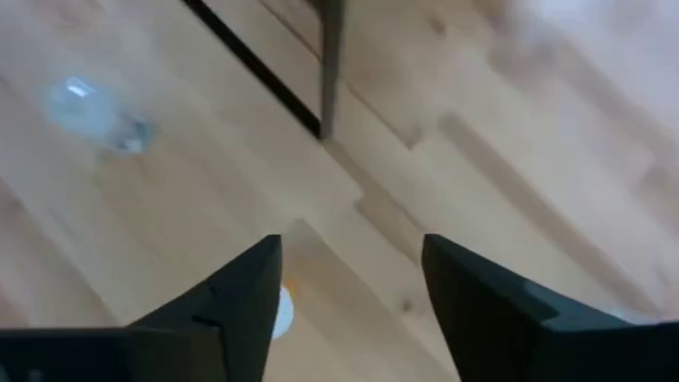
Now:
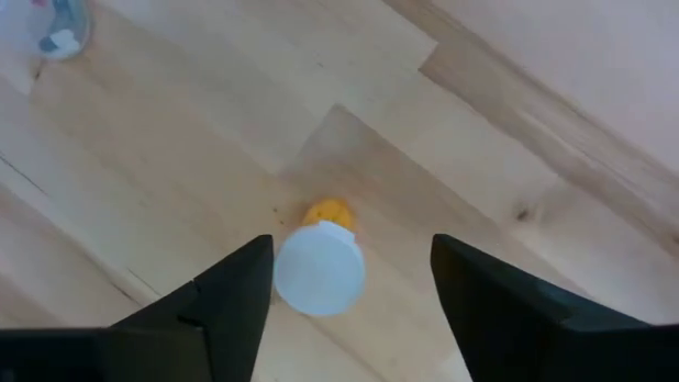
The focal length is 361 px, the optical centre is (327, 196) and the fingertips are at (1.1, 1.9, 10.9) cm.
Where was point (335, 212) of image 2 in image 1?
[289, 289]
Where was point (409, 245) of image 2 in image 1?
[335, 322]
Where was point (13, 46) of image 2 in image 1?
[91, 140]
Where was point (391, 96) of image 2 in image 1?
[334, 217]
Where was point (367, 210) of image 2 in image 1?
[310, 292]
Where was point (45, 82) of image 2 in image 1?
[106, 165]
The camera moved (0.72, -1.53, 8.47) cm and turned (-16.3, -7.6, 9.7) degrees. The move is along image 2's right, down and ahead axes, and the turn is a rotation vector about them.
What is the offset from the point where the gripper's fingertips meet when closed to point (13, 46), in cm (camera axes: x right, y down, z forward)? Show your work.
Same point in image 1: (91, 140)
Lens distortion: small
Corrected for the turn = (91, 140) rotated by (16.3, 7.6, -9.7) degrees = (126, 74)
Disparity in x = 126 − 13 = 113 px
Pixels from centre = 126 − 327 = -201 px
Depth = (focal length × move right − pixels from centre × move ahead) / disparity = (361 × 0.72 − (-201) × 8.47) / 113 = (259.92 − (-1702.47)) / 113 = 1962.39 / 113 = 17.4 cm
Right of the camera ≈ -15.3 cm
Down from the camera ≈ -7.3 cm
From the fingertips = (right, down, depth) − fingertips = (-15.3, -7.3, 17.4) − (1.1, 1.9, 10.9) = (-16.4, -9.2, 6.5) cm
Is that point where the fingertips would close? no
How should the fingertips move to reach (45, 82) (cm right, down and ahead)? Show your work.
Same point in image 1: (106, 165)
Lens distortion: small
Corrected for the turn = (106, 165) rotated by (16.3, 7.6, -9.7) degrees = (148, 97)
Disparity in x = 148 − 45 = 103 px
Pixels from centre = 148 − 327 = -179 px
Depth = (focal length × move right − pixels from centre × move ahead) / disparity = (361 × 0.72 − (-179) × 8.47) / 103 = (259.92 − (-1516.13)) / 103 = 1776.05 / 103 = 17.2 cm
Right of the camera ≈ -13.6 cm
Down from the camera ≈ -5.6 cm
From the fingertips = (right, down, depth) − fingertips = (-13.6, -5.6, 17.2) − (1.1, 1.9, 10.9) = (-14.7, -7.5, 6.3) cm
Is that point where the fingertips would close? no
